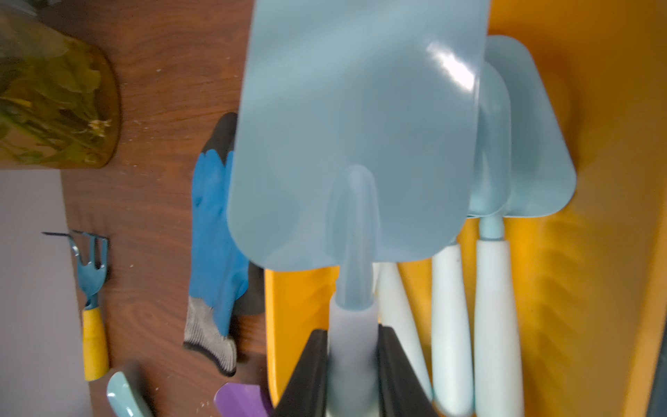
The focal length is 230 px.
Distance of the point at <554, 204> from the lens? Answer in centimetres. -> Estimated at 12 cm.
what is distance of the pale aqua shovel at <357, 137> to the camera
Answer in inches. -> Maybe 3 in.
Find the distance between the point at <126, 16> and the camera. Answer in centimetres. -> The depth is 27 cm.
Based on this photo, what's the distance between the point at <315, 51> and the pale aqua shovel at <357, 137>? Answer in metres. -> Looks like 0.03 m.
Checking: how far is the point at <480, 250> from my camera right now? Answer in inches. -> Its depth is about 5 in.
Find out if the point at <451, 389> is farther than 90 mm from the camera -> yes
